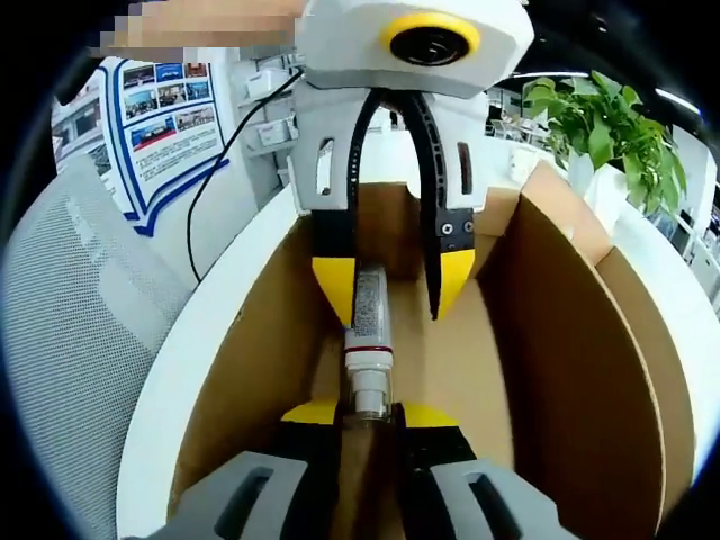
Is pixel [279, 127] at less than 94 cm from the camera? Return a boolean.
False
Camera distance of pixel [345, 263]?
11.5 cm
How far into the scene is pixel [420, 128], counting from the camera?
9.3 cm
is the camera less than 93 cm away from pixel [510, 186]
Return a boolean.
True
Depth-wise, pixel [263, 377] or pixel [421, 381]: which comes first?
Pixel [263, 377]
